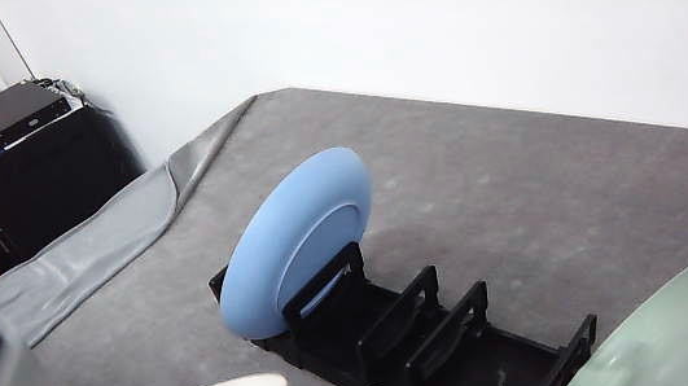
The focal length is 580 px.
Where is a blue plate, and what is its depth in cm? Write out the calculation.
Location: (315, 211)
Edges: (225, 325), (361, 160)
Size in pixels = √((361 − 225)² + (325 − 160)²) = 214 px
True size ≈ 18.6 cm
Distance from the camera = focal length × true size / size in pixels = 580 × 18.6 / 214 = 50.4 cm
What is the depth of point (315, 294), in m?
0.55
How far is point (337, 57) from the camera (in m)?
0.97
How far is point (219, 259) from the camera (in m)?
0.75
